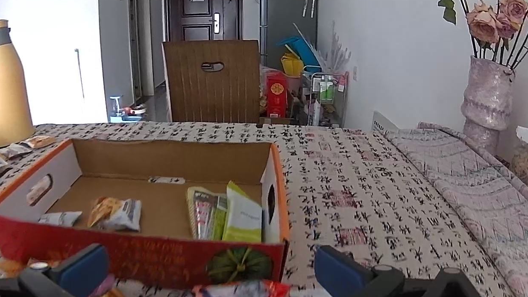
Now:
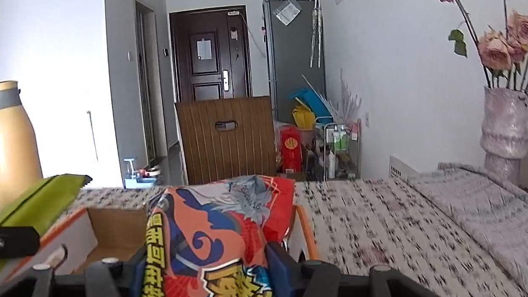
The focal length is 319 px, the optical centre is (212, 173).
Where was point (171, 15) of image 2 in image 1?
out of view
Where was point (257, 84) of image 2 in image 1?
[248, 28]
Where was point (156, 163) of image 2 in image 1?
[142, 102]
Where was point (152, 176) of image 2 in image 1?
[137, 114]
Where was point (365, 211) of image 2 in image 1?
[339, 157]
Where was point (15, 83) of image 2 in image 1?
[5, 22]
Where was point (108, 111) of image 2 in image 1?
[96, 49]
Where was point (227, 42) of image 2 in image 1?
out of view
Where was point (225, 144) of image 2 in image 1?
[211, 84]
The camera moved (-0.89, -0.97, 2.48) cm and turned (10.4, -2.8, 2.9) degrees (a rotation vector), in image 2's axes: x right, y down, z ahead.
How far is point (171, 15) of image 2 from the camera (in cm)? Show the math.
In image 1: out of view, so can't triangulate
Depth ≈ 454.7 cm
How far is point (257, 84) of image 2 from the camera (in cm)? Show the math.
In image 1: (248, 28)
Lens distortion: too large to triangulate
Depth ≈ 470.0 cm
